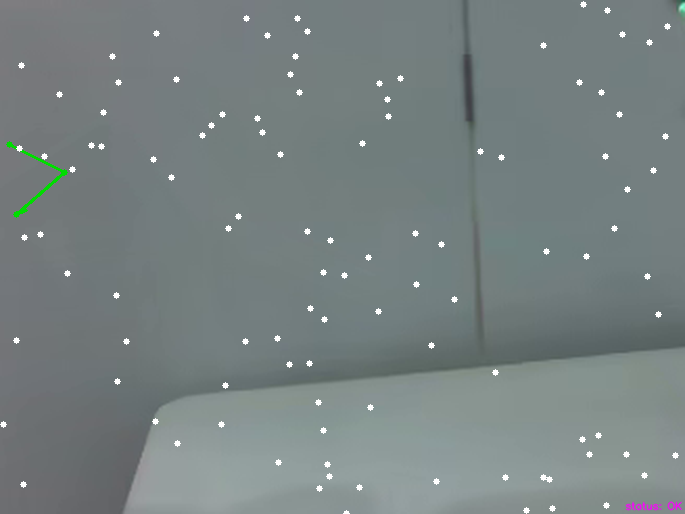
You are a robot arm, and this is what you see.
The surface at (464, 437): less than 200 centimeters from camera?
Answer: Yes
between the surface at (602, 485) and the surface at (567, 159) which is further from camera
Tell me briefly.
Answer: The surface at (567, 159) lies farther out.
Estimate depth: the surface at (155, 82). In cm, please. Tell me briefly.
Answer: 73.3 centimeters or so.
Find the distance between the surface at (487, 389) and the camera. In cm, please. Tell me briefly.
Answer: About 76.0 centimeters.
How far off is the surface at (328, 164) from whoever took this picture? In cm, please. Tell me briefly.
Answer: Its depth is about 75.8 centimeters.
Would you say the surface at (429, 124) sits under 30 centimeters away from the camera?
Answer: No
